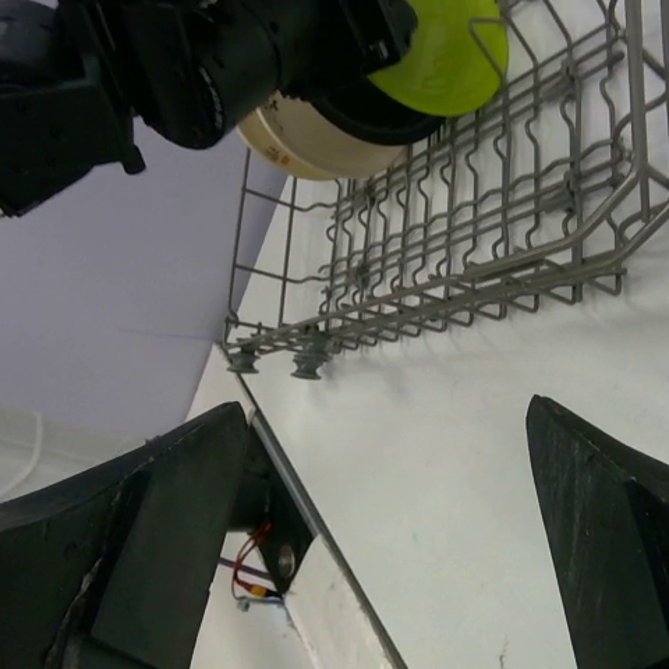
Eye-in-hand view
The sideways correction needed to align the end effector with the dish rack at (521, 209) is 0.085 m to the right.
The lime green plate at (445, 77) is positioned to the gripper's right.
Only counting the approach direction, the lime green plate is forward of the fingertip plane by 0.305 m.
